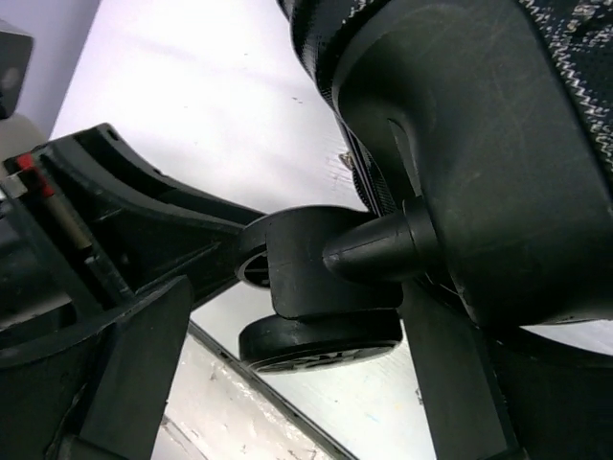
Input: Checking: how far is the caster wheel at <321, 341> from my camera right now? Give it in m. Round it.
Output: 0.11 metres
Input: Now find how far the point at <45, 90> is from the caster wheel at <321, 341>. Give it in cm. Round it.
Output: 61 centimetres
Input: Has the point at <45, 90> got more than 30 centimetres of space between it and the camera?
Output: yes
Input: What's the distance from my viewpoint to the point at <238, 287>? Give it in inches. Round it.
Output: 14 inches
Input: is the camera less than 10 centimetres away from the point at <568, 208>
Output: yes
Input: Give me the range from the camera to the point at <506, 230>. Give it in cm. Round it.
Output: 7 centimetres
